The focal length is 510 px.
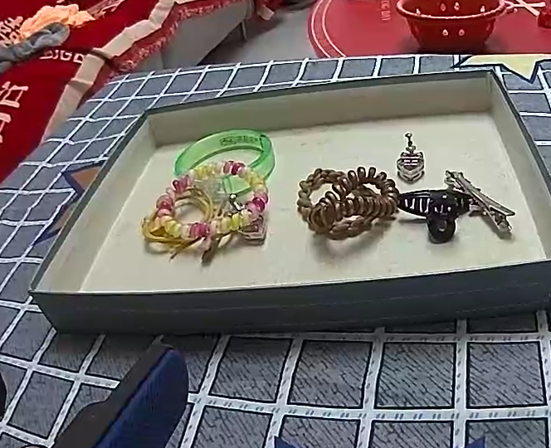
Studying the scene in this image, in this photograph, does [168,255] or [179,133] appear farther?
[179,133]

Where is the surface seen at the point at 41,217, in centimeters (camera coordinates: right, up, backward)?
(-20.0, 0.3, -39.9)

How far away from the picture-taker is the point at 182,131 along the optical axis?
1.389 feet

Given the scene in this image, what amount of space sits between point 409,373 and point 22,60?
4.297 ft

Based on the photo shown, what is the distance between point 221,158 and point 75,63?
0.972m

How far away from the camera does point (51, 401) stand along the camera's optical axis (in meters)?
0.249

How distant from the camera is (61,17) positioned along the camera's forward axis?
136.1 centimetres

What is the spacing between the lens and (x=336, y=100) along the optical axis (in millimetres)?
386

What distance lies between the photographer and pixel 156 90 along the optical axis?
1.822ft

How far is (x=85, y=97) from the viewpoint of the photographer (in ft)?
3.840

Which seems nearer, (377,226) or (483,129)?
(377,226)

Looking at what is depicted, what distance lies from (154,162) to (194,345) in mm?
203

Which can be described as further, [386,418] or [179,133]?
[179,133]

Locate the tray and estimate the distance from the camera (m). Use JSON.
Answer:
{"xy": [299, 306], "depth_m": 0.235}

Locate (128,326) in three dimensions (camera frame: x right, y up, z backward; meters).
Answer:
(-0.082, -0.055, -0.268)

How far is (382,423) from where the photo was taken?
19.9 centimetres

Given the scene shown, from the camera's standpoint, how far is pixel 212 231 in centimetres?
29.8
